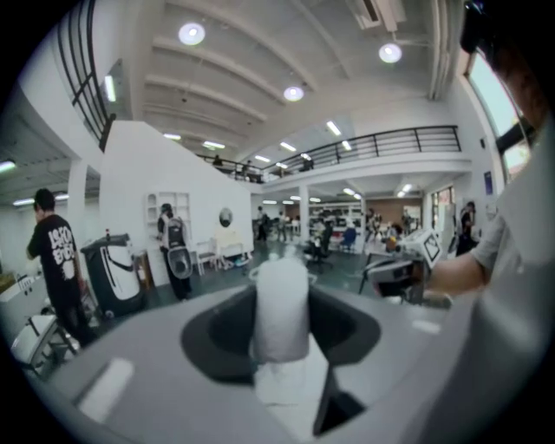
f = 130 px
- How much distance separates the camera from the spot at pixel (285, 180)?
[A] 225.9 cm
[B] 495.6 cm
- B
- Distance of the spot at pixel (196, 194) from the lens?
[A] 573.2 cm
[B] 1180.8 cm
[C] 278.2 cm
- C
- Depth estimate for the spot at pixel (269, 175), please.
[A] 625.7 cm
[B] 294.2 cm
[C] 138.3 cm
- A
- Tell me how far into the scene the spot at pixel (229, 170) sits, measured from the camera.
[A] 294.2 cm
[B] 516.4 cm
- B
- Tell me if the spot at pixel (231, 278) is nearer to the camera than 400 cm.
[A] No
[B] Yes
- B
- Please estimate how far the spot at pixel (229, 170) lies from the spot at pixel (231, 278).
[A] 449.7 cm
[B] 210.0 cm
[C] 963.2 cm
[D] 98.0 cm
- A
